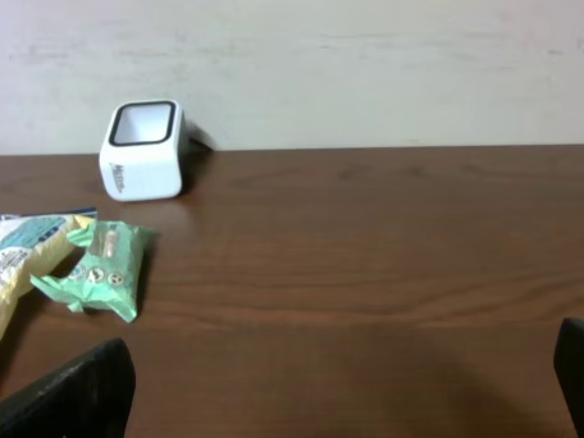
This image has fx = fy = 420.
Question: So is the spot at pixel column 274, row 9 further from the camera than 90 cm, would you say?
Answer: No

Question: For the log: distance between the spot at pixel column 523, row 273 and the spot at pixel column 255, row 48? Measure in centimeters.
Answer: 42.3 cm

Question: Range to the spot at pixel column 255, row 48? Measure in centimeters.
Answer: 55.0 cm

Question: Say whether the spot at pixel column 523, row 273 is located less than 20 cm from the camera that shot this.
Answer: No

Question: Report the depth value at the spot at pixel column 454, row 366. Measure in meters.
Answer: 0.274 m

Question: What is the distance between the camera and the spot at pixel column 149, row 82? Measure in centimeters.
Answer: 59.0 cm

